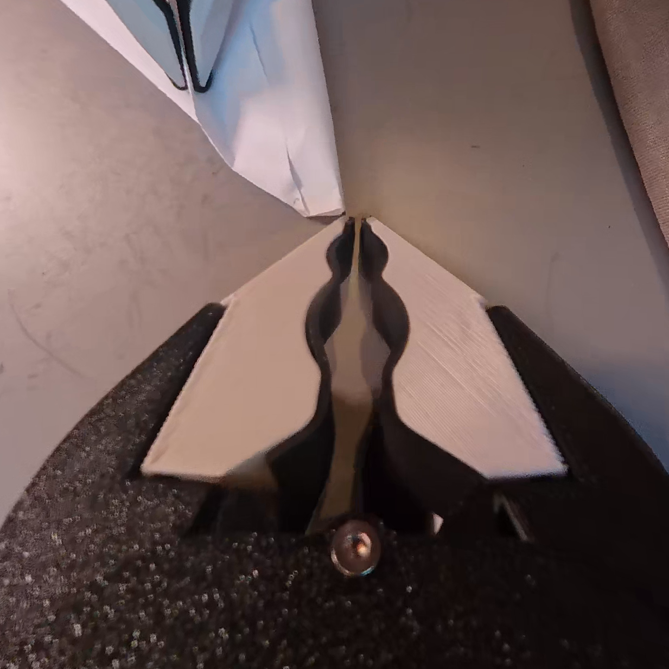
<question>Which is closest to the camera between the paper located at (272,87) and point (165,645)?</question>
<answer>point (165,645)</answer>
<question>Pick the farther one: point (588,367) or point (448,296).</question>
<answer>point (588,367)</answer>
<question>How far do you reckon point (448,296) is from the paper located at (272,87)?</question>
<answer>4.3in</answer>
<question>I want to know how far point (163,61) is from the camera.</question>
<answer>5.6in</answer>
<question>Which one is more in the foreground, point (374,335) or point (399,370)?</question>
<answer>point (399,370)</answer>
<question>What's the camera's distance to point (541,483)?</question>
<answer>2.6in</answer>
<question>Tell me how far it is between point (588,367) and point (374,335).</question>
<answer>2.8in</answer>
